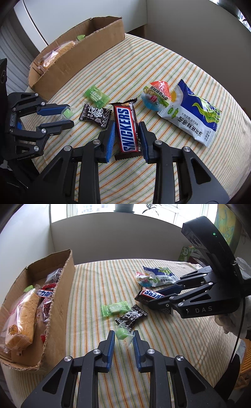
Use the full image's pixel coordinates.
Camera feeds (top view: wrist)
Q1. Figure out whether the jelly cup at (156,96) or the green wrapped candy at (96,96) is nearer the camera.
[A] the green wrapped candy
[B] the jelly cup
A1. [B] the jelly cup

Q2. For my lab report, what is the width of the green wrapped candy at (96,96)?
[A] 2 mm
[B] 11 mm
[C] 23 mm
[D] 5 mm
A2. [C] 23 mm

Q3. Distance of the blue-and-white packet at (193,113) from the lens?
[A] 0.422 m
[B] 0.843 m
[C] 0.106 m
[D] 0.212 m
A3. [C] 0.106 m

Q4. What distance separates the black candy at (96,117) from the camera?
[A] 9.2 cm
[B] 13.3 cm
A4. [B] 13.3 cm

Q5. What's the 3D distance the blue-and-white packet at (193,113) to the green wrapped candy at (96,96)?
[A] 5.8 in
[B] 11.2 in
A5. [A] 5.8 in

